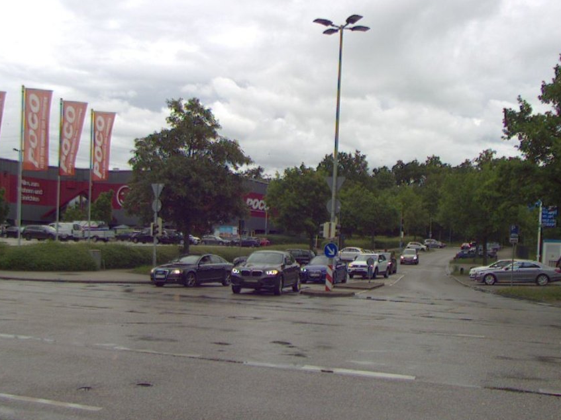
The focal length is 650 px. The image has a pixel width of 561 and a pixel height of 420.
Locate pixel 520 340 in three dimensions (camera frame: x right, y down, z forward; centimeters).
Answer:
(419, 220, 1148)

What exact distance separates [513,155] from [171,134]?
17.6 metres

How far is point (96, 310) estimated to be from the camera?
43.3 feet

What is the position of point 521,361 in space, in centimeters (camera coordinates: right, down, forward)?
(337, 205, 917)

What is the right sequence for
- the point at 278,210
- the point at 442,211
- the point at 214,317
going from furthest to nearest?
the point at 278,210 > the point at 442,211 > the point at 214,317

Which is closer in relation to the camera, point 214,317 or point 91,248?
point 214,317

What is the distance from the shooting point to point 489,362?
8.87 m

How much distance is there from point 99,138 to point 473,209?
101 ft

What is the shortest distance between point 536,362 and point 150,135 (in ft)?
102

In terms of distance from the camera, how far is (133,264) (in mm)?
35388

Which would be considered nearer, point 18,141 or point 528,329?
point 528,329

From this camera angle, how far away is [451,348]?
33.0 feet

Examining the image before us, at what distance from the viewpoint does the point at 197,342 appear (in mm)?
9397

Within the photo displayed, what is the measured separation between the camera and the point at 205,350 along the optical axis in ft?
29.0

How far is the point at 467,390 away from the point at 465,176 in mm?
49146

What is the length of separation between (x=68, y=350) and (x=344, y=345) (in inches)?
160

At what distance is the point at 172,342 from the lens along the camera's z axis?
9.43 metres

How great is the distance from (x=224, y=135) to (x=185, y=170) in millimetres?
2905

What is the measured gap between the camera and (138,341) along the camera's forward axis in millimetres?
9337

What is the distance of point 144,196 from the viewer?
118 ft

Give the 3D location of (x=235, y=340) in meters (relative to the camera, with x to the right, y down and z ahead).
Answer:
(-0.70, 1.94, 9.90)

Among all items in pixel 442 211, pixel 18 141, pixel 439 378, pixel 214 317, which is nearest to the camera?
pixel 439 378
